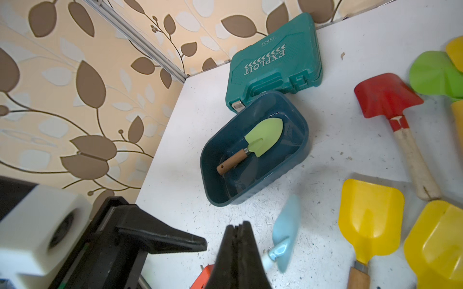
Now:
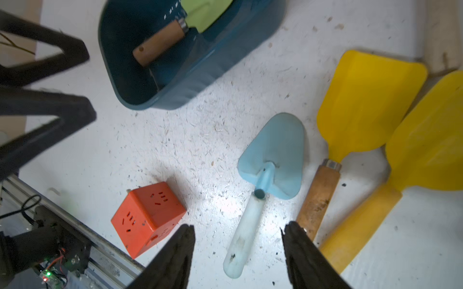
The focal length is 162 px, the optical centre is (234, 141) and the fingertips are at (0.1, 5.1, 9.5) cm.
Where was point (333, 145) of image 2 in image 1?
[358, 248]
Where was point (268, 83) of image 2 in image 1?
[304, 192]
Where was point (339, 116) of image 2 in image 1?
[358, 224]
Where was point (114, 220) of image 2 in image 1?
out of view
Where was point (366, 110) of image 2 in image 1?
[377, 221]
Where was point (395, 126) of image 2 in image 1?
[402, 236]
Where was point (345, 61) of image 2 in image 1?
[348, 186]
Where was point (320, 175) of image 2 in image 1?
[351, 277]
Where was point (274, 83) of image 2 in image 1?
[308, 192]
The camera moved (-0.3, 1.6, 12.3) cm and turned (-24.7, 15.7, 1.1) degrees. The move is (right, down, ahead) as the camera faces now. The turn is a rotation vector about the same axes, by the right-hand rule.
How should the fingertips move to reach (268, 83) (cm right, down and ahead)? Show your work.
Same point in image 1: (304, 192)
Lens distortion: small, but non-square pixels can throw off triangulation
Depth ≈ 20.6 cm
Right of the camera ≈ 4.3 cm
Down from the camera ≈ -6.8 cm
Offset = (right, down, depth) − fingertips = (4.3, -6.8, 20.6) − (0.1, 5.1, 9.5) = (4.2, -11.9, 11.1) cm
If I closed now, would that point be between the fingertips? no
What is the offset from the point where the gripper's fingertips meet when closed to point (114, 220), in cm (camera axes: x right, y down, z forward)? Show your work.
Same point in image 1: out of view, so can't triangulate
Depth ≈ 21.5 cm
Right of the camera ≈ -16.1 cm
Down from the camera ≈ 9.9 cm
Offset = (right, down, depth) − fingertips = (-16.1, 9.9, 21.5) − (0.1, 5.1, 9.5) = (-16.2, 4.8, 12.0) cm
If I closed now, would that point be between the fingertips? no
